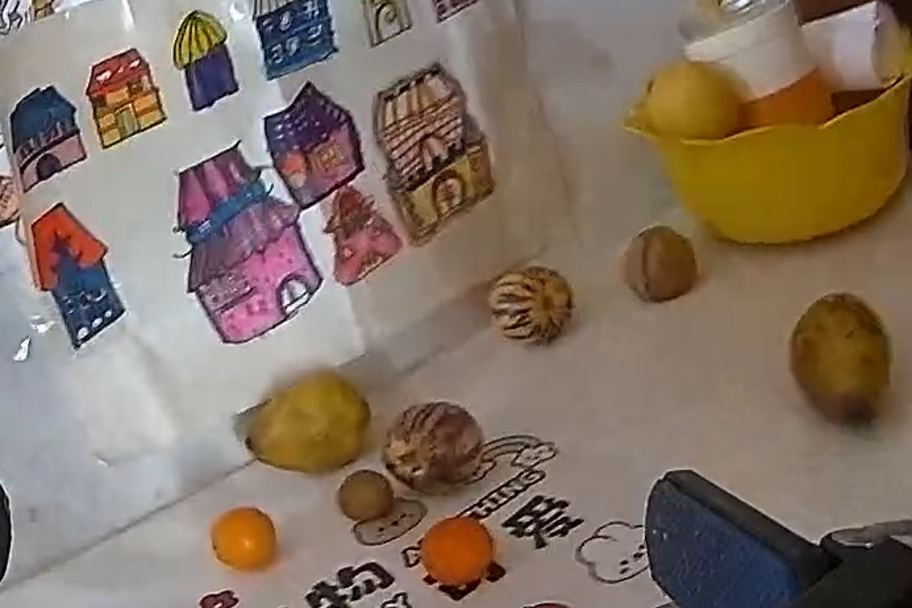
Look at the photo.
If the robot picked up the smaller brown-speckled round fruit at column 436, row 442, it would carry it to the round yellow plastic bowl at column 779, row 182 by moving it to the right in the frame.
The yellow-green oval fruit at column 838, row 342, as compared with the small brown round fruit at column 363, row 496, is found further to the right in the image.
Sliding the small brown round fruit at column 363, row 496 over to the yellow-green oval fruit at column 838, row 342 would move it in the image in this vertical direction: up.
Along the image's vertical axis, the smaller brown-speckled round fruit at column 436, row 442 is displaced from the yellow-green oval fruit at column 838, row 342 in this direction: down.
